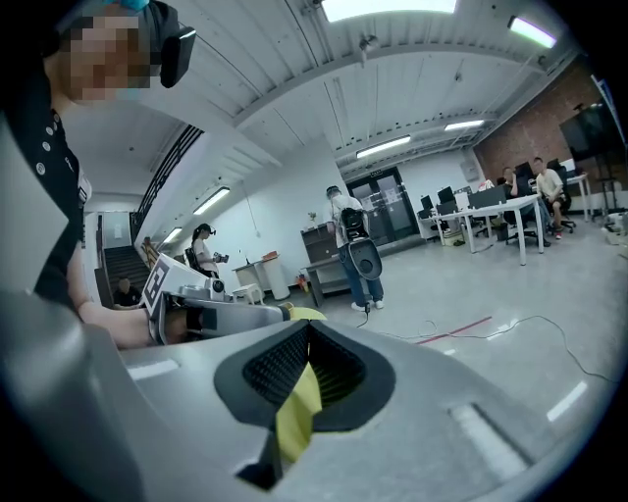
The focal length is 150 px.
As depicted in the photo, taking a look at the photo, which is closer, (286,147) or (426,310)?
(426,310)

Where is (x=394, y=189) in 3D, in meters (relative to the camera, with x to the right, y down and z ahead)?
(2.575, -1.782, 4.045)

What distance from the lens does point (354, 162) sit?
3.42 metres

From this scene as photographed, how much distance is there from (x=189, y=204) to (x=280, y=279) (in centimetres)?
286.8

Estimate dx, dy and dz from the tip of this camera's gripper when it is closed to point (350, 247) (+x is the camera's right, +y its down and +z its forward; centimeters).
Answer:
(46.0, -5.4, 155.5)

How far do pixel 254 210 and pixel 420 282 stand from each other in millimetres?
3204

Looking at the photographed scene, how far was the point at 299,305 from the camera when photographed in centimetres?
197.9

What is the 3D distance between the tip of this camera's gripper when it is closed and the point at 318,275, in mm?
2482

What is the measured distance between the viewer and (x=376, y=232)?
14.382 ft

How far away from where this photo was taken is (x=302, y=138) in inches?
89.30

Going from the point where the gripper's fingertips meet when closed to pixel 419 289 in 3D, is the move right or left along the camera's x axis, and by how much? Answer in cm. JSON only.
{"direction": "right", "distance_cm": 144.8}

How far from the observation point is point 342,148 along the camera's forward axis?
2.86 m

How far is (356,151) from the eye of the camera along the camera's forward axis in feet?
8.29

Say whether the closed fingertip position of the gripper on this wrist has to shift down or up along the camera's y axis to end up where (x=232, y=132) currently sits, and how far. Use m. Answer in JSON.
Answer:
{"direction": "up", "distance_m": 1.467}

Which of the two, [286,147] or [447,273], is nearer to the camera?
[447,273]

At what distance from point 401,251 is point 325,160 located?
11.147 ft

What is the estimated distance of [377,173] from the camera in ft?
12.74

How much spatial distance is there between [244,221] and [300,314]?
2844mm

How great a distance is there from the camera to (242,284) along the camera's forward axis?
8.597 feet

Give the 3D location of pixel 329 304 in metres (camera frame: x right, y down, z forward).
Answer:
(0.290, 0.910, 2.279)

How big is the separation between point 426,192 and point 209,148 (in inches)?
201.21

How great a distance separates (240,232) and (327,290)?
2.17 m

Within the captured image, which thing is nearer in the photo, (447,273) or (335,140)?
(447,273)

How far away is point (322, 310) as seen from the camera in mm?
2127

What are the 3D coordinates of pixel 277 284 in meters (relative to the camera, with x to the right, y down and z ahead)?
(-0.551, 0.607, 2.348)

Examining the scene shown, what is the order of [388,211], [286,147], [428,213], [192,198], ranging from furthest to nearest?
[388,211]
[428,213]
[192,198]
[286,147]

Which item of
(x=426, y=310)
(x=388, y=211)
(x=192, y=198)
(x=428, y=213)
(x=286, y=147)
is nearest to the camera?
(x=426, y=310)
